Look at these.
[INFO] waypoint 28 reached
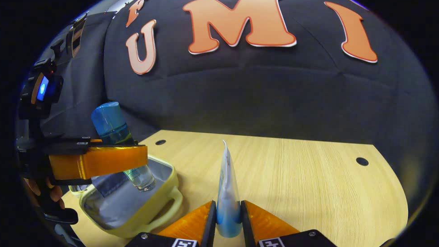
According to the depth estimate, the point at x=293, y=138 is 51.3 centimeters from the camera.
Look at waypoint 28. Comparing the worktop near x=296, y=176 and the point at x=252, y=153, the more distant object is the point at x=252, y=153.
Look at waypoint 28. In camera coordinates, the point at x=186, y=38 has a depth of 44.0 centimeters.
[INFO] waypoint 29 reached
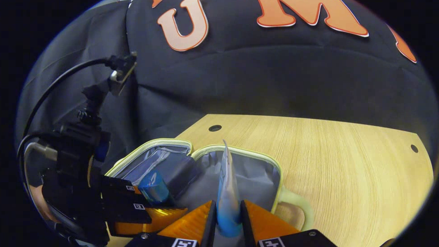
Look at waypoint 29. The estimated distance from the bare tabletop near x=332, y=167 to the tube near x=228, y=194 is 31.5 centimeters.
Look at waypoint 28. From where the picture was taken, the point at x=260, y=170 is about 38.1 centimeters away.
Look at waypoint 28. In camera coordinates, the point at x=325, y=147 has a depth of 42.4 centimeters.
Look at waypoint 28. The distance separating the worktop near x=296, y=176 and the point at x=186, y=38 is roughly 63.0 centimeters.
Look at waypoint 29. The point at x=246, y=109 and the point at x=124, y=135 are 60.9 centimeters apart.
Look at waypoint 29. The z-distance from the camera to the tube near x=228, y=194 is 11.5 centimeters.
